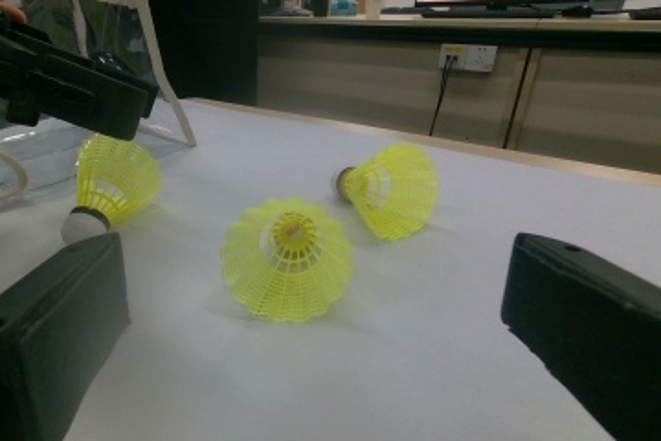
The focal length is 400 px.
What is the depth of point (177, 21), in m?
1.147
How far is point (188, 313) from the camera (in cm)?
21.2
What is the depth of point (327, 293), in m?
0.206
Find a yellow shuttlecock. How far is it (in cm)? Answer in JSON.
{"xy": [285, 252], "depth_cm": 24.3}
